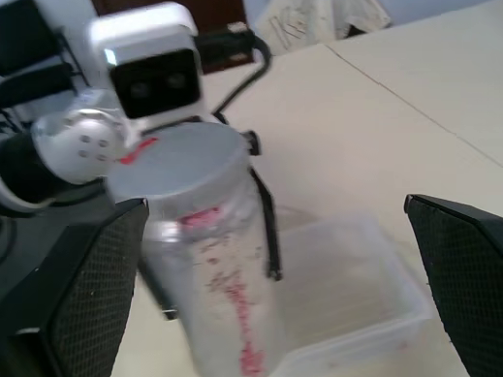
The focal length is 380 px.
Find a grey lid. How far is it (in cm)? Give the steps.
Position in the image: (189, 170)
Endpoints: (111, 191), (247, 150)
Apparent span = sqrt((247 - 111)^2 + (191 - 150)^2) = 142 px
Real span ≈ 4.9 cm
Distance = focal length * real span / apparent span = 380 * 4.9 / 142 = 13.1 cm
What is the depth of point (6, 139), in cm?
28.7
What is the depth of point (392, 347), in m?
0.244
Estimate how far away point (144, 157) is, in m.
0.143
